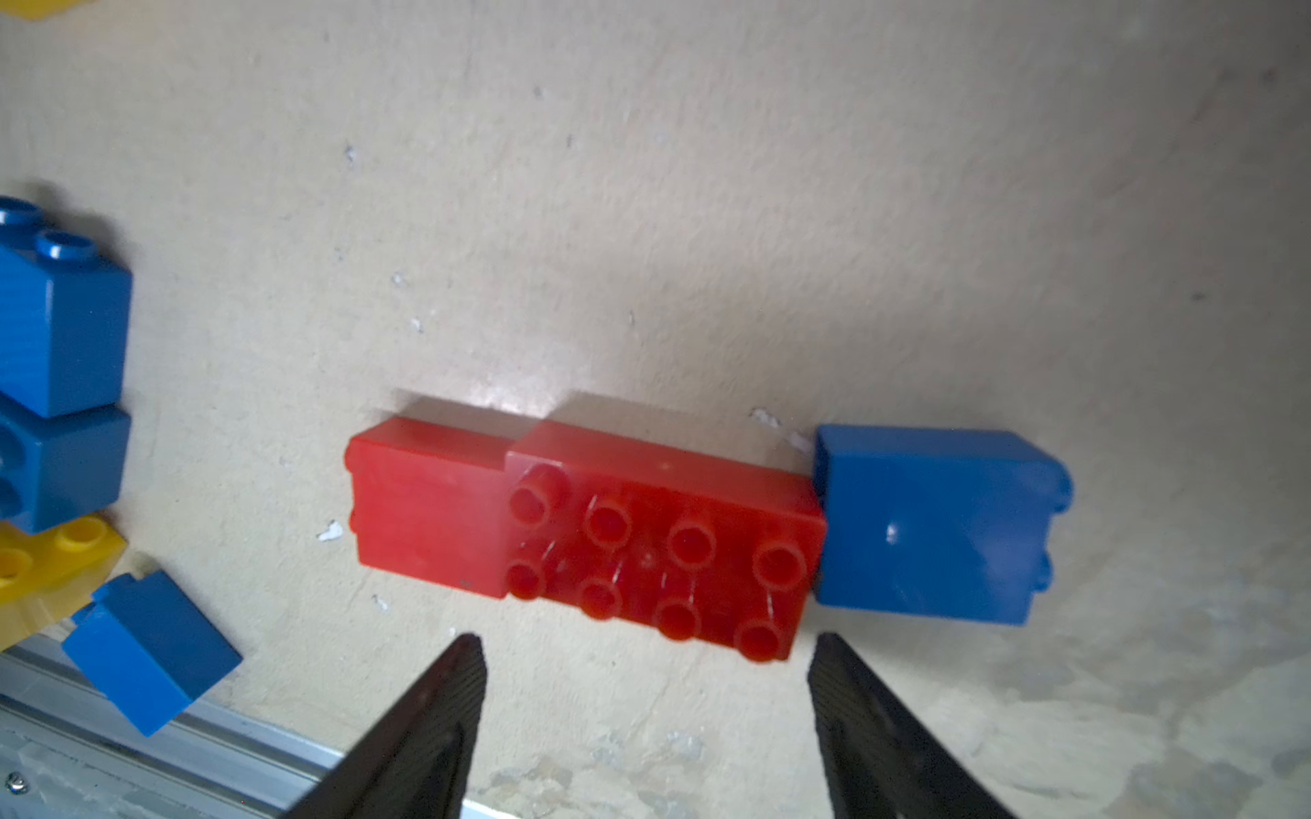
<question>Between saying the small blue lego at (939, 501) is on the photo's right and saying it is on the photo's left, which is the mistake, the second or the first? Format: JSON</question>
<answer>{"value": "the second"}</answer>
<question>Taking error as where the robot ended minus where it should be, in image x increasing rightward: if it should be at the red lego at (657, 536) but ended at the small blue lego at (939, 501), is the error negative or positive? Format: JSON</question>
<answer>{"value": "positive"}</answer>
